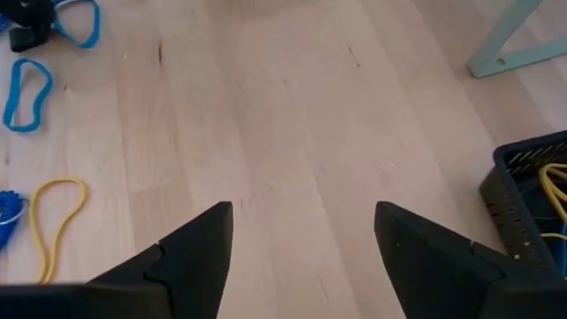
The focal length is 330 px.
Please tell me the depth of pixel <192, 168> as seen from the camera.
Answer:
about 25.6 centimeters
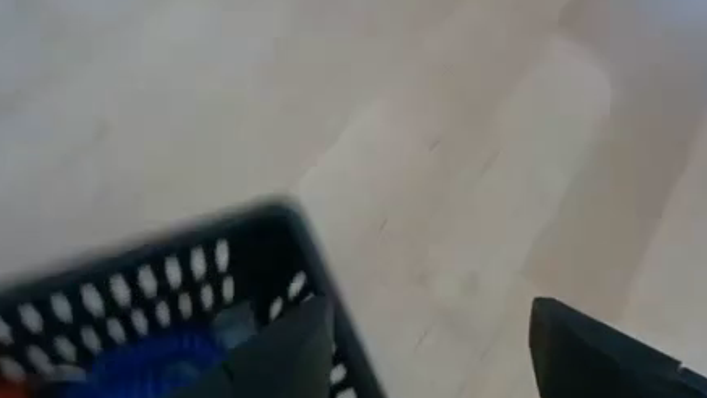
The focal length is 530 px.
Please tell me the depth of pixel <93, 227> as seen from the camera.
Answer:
about 18.7 centimeters
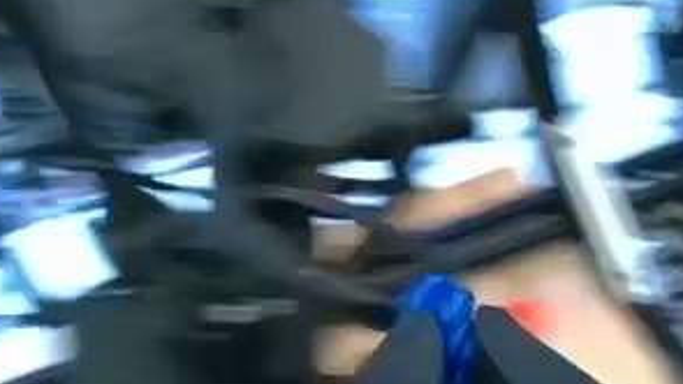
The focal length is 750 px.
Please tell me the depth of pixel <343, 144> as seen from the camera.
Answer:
about 24.7 centimeters
